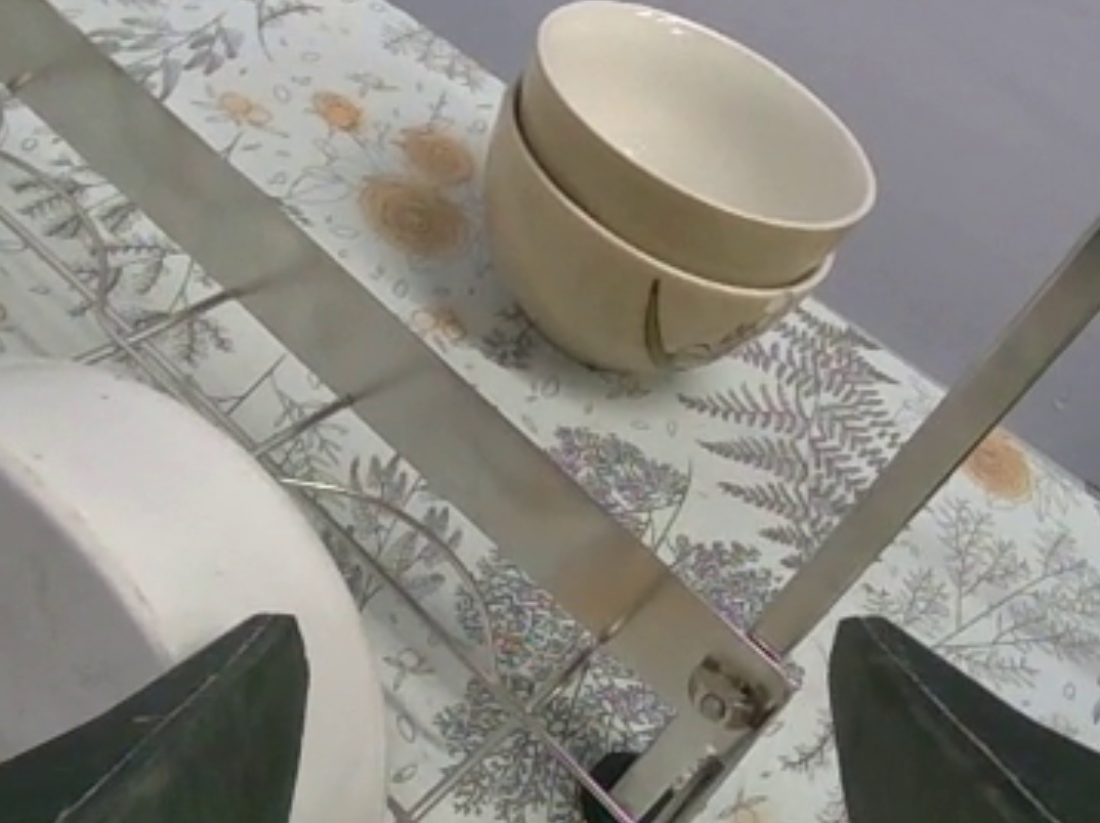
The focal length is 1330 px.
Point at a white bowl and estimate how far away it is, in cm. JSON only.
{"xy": [695, 148], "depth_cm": 42.8}
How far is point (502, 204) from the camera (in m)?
0.40
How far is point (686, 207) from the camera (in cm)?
36.3
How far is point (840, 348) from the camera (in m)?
0.52
